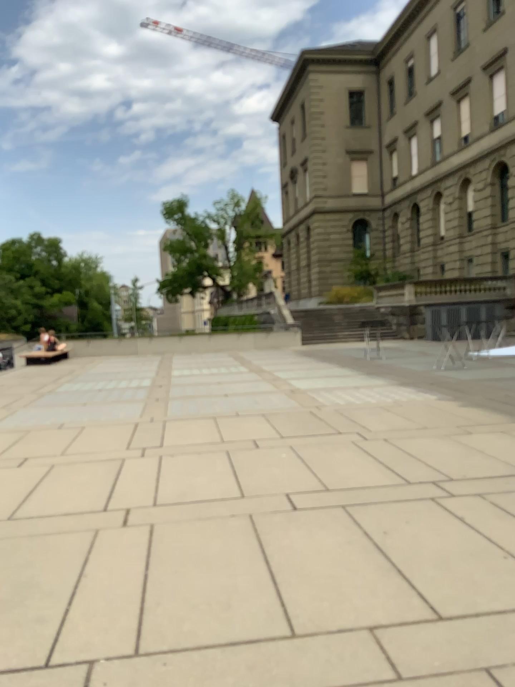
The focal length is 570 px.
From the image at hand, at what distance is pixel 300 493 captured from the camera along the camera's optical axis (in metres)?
4.69

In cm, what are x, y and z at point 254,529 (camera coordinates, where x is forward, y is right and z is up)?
(403, -3, -133)

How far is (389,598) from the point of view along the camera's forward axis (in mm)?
3012

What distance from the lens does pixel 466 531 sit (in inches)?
150

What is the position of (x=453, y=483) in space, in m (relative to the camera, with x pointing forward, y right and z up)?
(4.74, 1.63, -1.18)

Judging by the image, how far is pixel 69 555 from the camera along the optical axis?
3.72 metres

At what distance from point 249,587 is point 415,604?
0.90 meters

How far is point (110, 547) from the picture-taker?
3834mm

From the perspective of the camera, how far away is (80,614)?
2.96 meters

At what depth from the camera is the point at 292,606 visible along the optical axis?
2.97 metres

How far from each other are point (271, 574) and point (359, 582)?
51 cm

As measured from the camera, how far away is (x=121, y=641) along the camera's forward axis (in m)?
2.72

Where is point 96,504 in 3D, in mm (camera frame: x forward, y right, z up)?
(4738, -1352, -1360)

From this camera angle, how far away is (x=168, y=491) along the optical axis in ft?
16.3
